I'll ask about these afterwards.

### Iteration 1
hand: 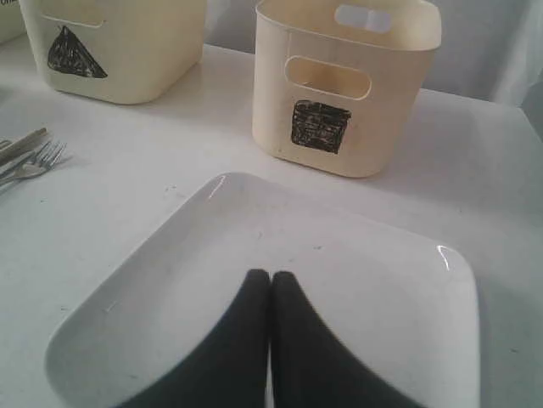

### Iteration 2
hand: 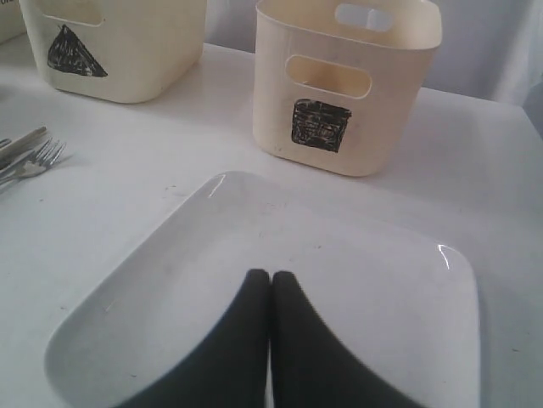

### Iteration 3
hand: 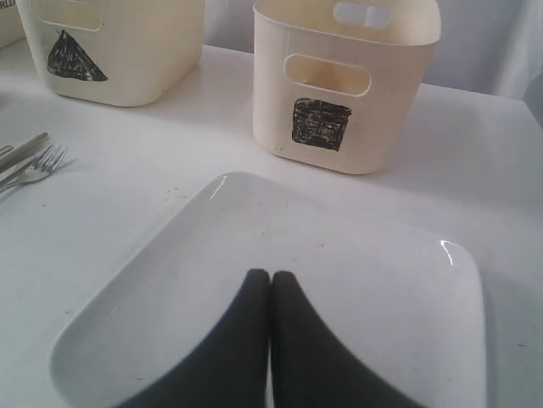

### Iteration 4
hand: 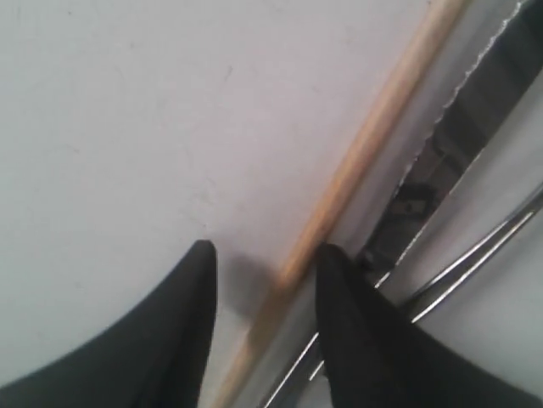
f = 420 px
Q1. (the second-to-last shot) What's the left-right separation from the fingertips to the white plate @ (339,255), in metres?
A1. right: 0.064

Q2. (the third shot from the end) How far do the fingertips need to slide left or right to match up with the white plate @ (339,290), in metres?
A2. right: 0.058

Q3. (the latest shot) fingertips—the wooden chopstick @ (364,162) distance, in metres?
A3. 0.049

